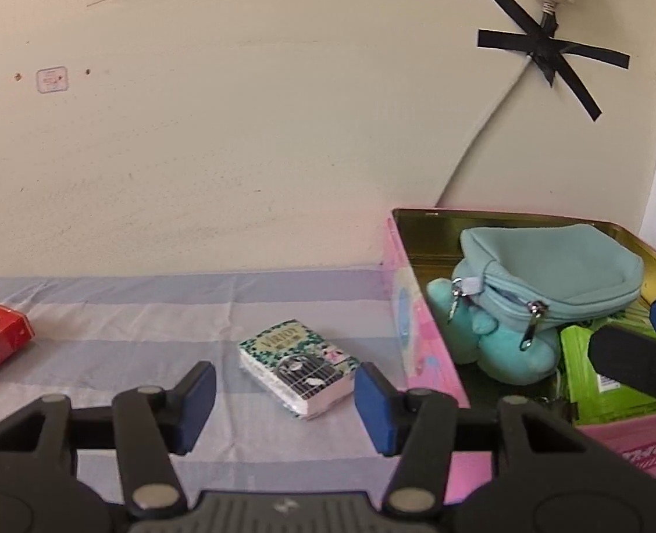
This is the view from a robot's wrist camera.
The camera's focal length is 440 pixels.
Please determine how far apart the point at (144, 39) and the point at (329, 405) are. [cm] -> 34.3 cm
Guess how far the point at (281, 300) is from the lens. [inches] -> 15.9 in
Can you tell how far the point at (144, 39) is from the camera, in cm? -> 32.7 cm
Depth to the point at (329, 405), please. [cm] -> 27.9 cm
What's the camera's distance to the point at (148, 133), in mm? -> 370 mm
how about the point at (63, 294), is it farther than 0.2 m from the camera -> yes
